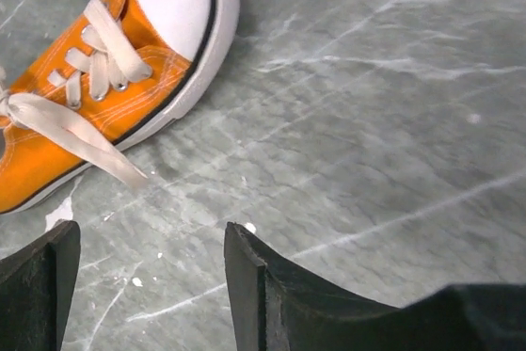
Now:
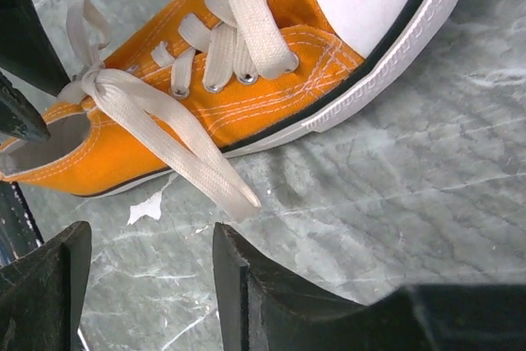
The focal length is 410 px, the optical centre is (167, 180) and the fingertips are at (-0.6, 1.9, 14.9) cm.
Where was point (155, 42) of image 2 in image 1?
[48, 71]
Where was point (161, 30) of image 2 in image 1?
[50, 62]
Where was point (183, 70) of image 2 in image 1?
[74, 87]
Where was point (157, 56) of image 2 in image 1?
[53, 80]
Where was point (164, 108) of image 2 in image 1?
[64, 117]
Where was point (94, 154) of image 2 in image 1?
[11, 168]
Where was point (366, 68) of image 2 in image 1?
[194, 67]
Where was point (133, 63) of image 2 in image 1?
[32, 88]
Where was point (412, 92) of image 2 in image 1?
[228, 83]
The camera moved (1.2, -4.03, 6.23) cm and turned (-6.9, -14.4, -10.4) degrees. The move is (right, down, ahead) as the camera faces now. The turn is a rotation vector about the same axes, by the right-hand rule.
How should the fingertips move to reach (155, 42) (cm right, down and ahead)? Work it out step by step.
Same point in image 1: (48, 71)
Lens distortion: small
With the camera's turn undone = (48, 71) rotated by (6.9, 14.4, 10.4) degrees = (177, 10)
Disparity in y = 10 − 42 = -32 px
Pixels from centre = 10 − 180 = -170 px
Depth = (focal length × move down − pixels from centre × move ahead) / disparity = (410 × (-4.03) − (-170) × 6.23) / (-32) = (-1652.3 − (-1059.1)) / (-32) = -593.2 / (-32) = 18.5 cm
Right of the camera = (x − centre x) × depth / focal length = (155 − 167) × 18.5 / 410 = -0.5 cm
Down from the camera = (y − centre y) × depth / focal length = (42 − 180) × 18.5 / 410 = -6.2 cm
Offset = (right, down, depth) − fingertips = (-0.5, -6.2, 18.5) − (-0.6, 1.9, 14.9) = (0.1, -8.1, 3.6) cm
Between the fingers? no
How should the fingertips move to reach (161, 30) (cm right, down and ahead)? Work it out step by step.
Same point in image 1: (50, 62)
Lens distortion: small
With the camera's turn undone = (50, 62) rotated by (6.9, 14.4, 10.4) degrees = (181, 1)
Disparity in y = 1 − 30 = -29 px
Pixels from centre = 1 − 180 = -179 px
Depth = (focal length × move down − pixels from centre × move ahead) / disparity = (410 × (-4.03) − (-179) × 6.23) / (-29) = (-1652.3 − (-1115.17)) / (-29) = -537.13 / (-29) = 18.5 cm
Right of the camera = (x − centre x) × depth / focal length = (161 − 167) × 18.5 / 410 = -0.3 cm
Down from the camera = (y − centre y) × depth / focal length = (30 − 180) × 18.5 / 410 = -6.8 cm
Offset = (right, down, depth) − fingertips = (-0.3, -6.8, 18.5) − (-0.6, 1.9, 14.9) = (0.3, -8.7, 3.6) cm
Between the fingers? no
